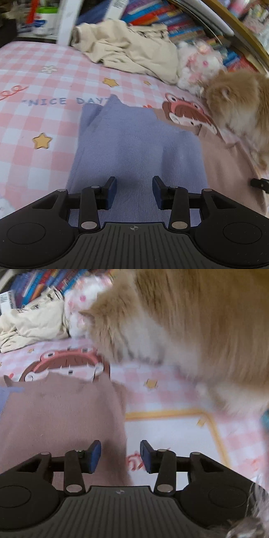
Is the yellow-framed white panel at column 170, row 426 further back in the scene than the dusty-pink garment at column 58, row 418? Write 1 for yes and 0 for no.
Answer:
1
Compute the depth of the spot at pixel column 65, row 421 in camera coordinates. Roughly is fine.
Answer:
0.16 metres
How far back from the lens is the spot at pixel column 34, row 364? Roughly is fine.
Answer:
0.29 metres
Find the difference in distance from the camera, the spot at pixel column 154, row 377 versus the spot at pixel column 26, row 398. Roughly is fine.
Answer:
0.09 metres
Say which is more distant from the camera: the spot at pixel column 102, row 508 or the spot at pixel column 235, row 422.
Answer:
the spot at pixel column 235, row 422
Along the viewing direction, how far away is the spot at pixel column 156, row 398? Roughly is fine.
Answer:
0.26 metres
